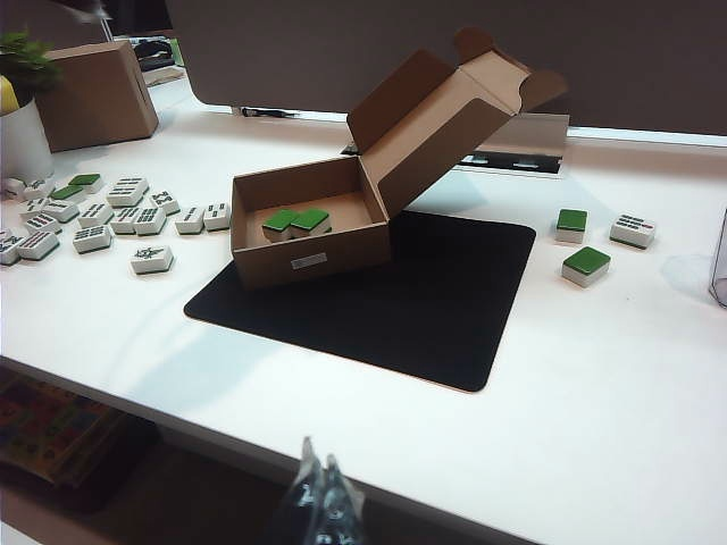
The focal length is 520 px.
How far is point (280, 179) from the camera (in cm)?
76.2
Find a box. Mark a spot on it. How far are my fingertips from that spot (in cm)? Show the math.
Where the fingertips would meet: pixel (321, 471), depth: about 9.6 cm
Box: pixel (433, 110), depth: about 69.5 cm
Ahead = object depth - fingertip depth = 69.5 - 9.6 = 59.9 cm
Right of the fingertips: about 9.4 cm
Down from the fingertips: about -25.3 cm
Distance = sqrt(ahead^2 + right^2 + down^2) = sqrt(59.9^2 + 9.4^2 + (-25.3)^2) = 65.7 cm
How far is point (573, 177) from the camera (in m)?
0.778
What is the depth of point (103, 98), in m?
1.018
